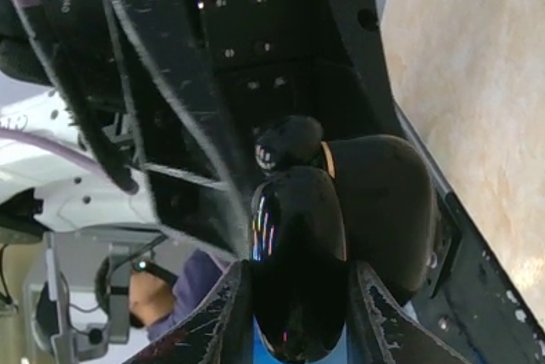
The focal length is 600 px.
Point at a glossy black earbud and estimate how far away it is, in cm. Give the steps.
Pixel: (298, 230)
Edge pixels: (293, 168), (305, 363)
Size in pixels = sqrt((305 - 293)^2 + (363 - 168)^2) = 195 px
Real size: about 4.4 cm
Depth = focal length * real size / size in pixels = 600 * 4.4 / 195 = 13.5 cm
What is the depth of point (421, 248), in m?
0.15
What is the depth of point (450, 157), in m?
0.51
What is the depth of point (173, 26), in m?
0.18
